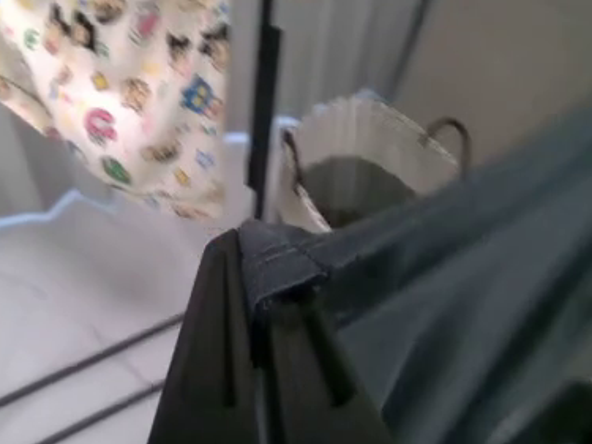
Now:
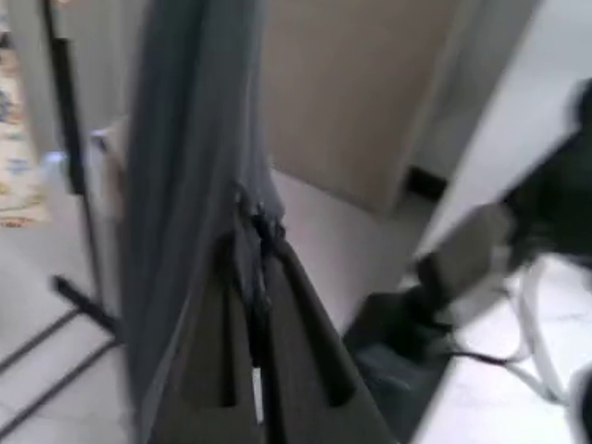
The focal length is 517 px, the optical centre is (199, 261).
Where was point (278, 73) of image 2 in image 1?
[500, 87]
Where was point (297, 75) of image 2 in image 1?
[523, 92]
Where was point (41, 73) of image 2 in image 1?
[240, 56]
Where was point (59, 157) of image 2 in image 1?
[242, 138]
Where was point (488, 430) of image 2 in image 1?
out of view
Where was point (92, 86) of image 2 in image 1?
[287, 74]
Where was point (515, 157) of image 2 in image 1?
out of view
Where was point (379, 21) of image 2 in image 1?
out of view
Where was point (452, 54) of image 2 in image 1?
out of view
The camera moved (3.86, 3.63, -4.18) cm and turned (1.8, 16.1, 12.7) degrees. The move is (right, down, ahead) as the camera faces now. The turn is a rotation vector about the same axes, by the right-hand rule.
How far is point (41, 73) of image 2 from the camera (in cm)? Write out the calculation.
Match in image 1: (240, 56)
Lens distortion: small
Without the rotation = (240, 56) rotated by (-1.8, -16.1, -12.7) degrees = (49, 81)
Disparity in x = 49 − 41 = 8 px, too small to triangulate
Estimated depth ≈ 152.4 cm
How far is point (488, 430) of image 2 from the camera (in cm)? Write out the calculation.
Match in image 1: out of view, so can't triangulate
Estimated depth ≈ 116.3 cm
